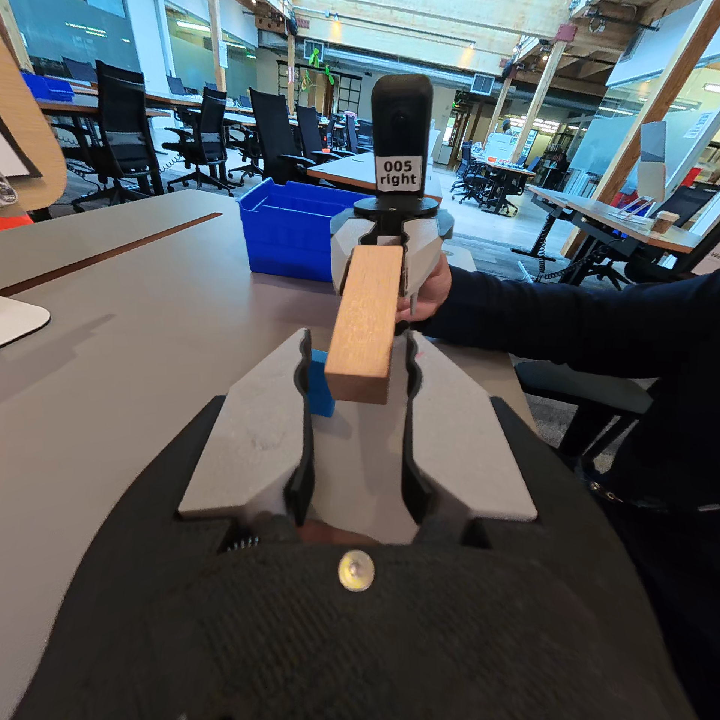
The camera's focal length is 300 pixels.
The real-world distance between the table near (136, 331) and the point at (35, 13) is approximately seven hundred fifty-three centimetres.
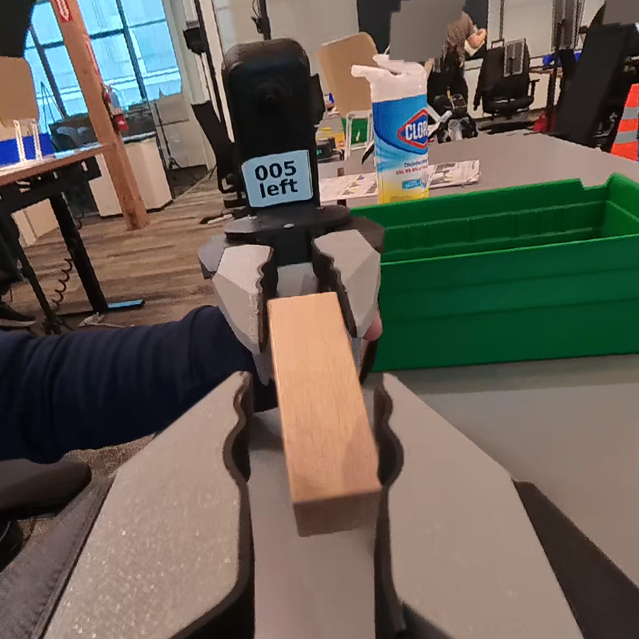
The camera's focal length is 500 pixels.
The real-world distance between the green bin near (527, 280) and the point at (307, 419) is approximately thirty centimetres.
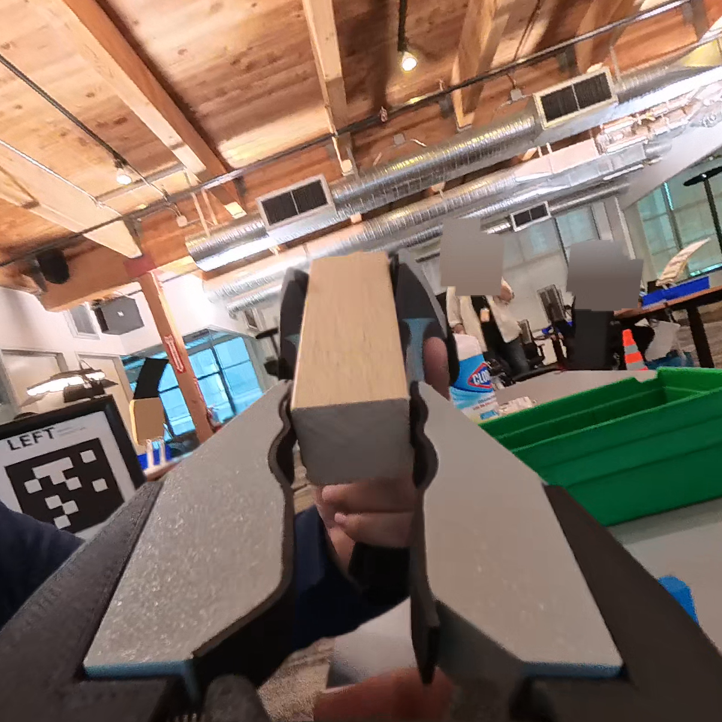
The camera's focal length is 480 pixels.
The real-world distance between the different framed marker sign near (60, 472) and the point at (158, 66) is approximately three hundred sixty-nine centimetres.
